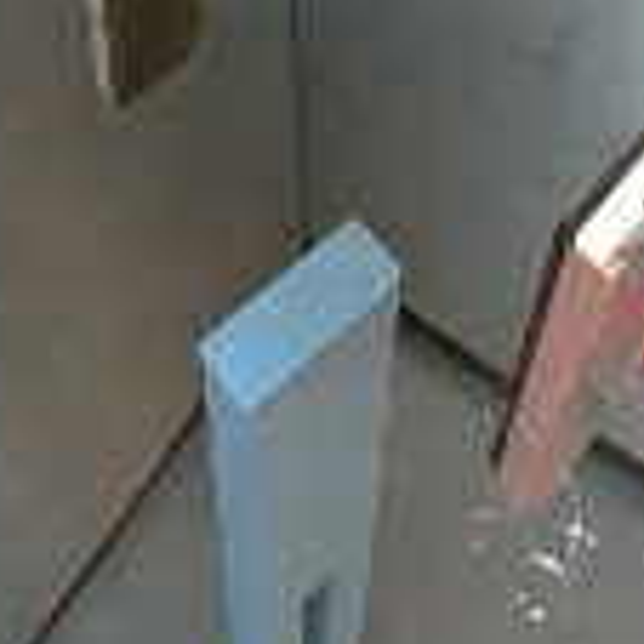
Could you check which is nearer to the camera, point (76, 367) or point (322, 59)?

point (76, 367)

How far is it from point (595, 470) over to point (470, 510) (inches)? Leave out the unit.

1.9

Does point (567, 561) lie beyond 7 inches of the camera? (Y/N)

Y

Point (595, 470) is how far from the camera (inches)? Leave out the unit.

13.3

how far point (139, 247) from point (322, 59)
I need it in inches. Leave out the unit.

4.1

